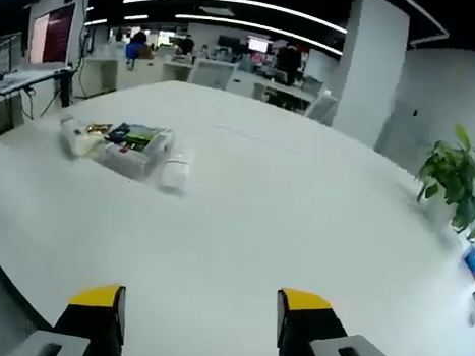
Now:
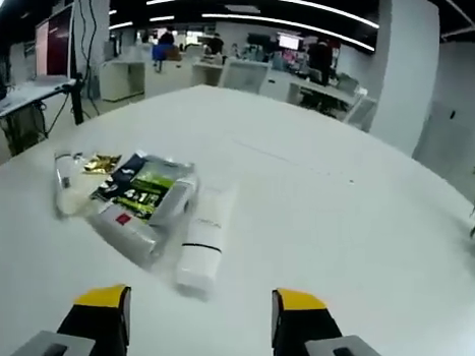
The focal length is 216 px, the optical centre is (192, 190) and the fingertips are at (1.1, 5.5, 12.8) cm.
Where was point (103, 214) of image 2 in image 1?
[109, 148]
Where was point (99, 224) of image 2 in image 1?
[103, 158]
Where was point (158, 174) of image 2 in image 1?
[143, 133]
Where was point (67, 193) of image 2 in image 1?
[79, 139]
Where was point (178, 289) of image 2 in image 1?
[163, 189]
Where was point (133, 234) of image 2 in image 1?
[131, 157]
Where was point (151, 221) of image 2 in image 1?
[142, 152]
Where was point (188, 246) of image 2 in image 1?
[170, 162]
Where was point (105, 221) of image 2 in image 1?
[110, 153]
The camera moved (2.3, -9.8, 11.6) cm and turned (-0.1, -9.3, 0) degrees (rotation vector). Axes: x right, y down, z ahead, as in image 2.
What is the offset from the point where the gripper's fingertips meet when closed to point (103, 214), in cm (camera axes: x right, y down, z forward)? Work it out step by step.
Match in image 1: (109, 148)
Lens distortion: too large to triangulate
Depth by eye ≈ 23.8 cm
Right of the camera ≈ -10.5 cm
Down from the camera ≈ 2.8 cm
Offset = (right, down, depth) − fingertips = (-10.5, 2.8, 23.8) − (1.1, 5.5, 12.8) = (-11.6, -2.7, 11.0) cm
Between the fingers? no
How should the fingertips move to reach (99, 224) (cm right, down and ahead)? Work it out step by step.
Match in image 1: (103, 158)
Lens distortion: too large to triangulate
Depth by eye ≈ 25.0 cm
Right of the camera ≈ -11.6 cm
Down from the camera ≈ 4.2 cm
Offset = (right, down, depth) − fingertips = (-11.6, 4.2, 25.0) − (1.1, 5.5, 12.8) = (-12.7, -1.3, 12.2) cm
Between the fingers? no
